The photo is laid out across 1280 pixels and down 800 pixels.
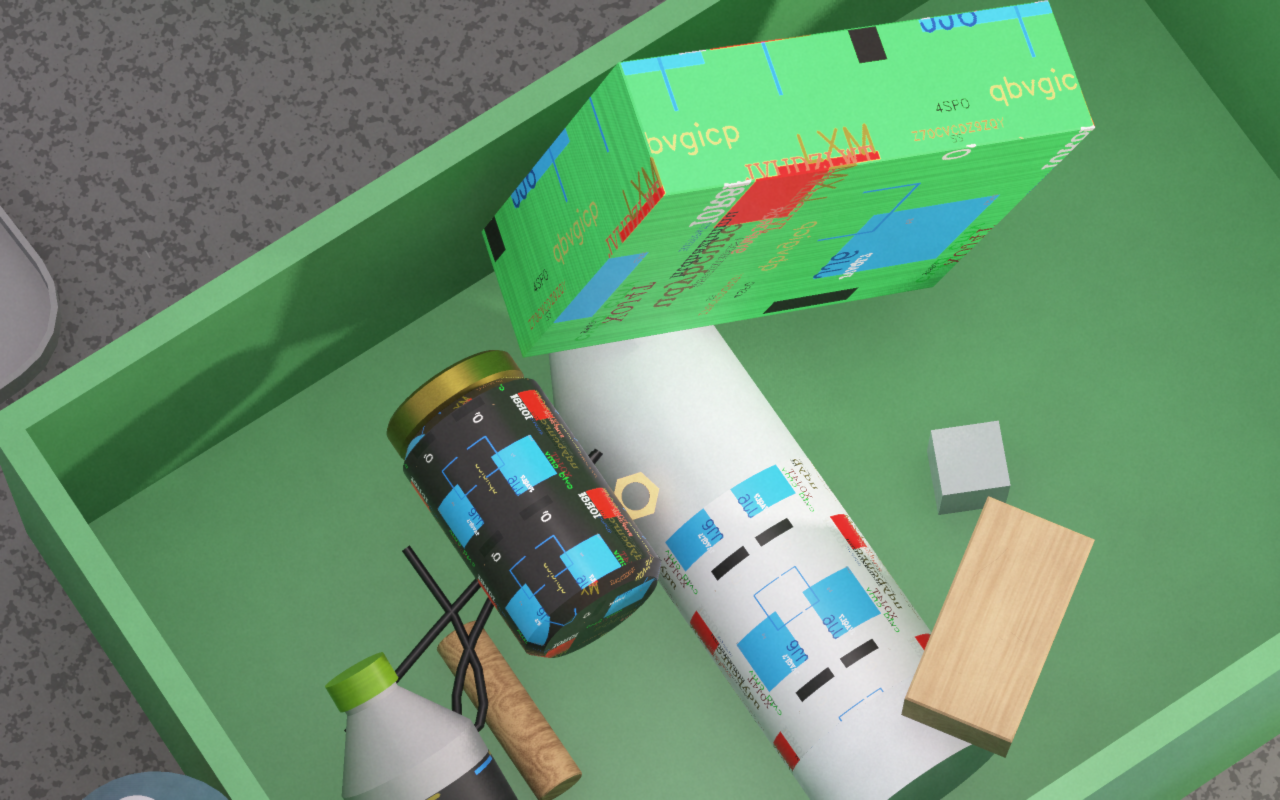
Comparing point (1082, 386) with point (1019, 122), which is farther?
point (1082, 386)

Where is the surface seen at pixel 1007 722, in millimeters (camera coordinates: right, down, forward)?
(157, 138, 2149)

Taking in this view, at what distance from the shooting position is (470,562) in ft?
7.25

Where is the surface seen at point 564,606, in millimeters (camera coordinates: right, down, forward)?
(-33, 90, 2177)

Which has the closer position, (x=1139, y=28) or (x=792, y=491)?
(x=792, y=491)

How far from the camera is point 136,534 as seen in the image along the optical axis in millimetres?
2327

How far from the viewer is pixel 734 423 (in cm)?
225.8

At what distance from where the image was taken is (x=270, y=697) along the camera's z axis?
2304 millimetres

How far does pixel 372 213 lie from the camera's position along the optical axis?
86.59 inches

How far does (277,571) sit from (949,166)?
38.2 centimetres

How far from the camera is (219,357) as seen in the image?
7.346ft

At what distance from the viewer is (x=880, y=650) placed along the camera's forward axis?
2.22 meters

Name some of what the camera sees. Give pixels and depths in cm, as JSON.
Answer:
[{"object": "box", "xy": [783, 175], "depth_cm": 211.6}, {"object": "nut", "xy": [650, 488], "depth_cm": 224.3}]

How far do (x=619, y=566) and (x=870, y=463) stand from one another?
201mm

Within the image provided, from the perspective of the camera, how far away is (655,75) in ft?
6.93

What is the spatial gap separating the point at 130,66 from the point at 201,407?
0.679ft

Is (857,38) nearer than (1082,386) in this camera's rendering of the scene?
Yes
